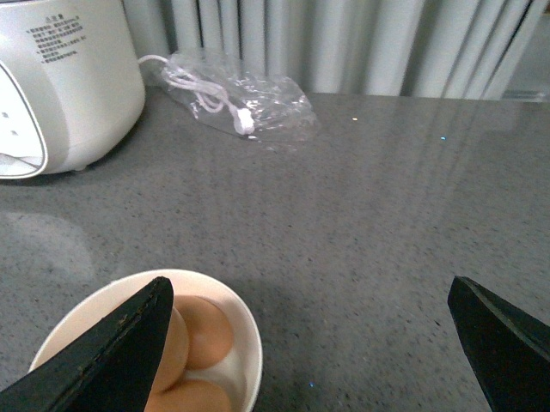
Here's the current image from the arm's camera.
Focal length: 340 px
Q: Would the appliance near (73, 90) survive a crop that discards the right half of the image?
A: yes
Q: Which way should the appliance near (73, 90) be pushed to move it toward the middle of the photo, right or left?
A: right
